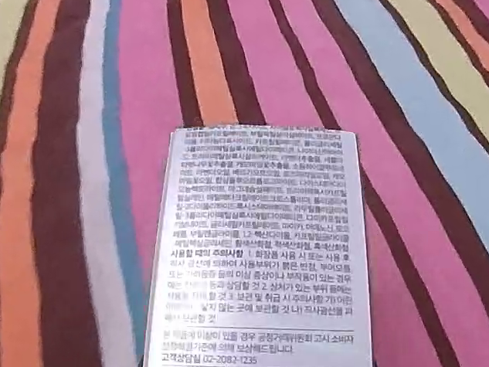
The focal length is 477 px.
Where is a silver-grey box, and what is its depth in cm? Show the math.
Position in the image: (259, 306)
Edge pixels: (149, 311), (370, 311)
Size in the image = 370 - 149 = 221 px
True size: about 4.4 cm
Depth = focal length * true size / size in the image = 477 * 4.4 / 221 = 9.5 cm
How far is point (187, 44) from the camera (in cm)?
24.7
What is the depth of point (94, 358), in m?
0.16
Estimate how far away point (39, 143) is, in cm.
20.8
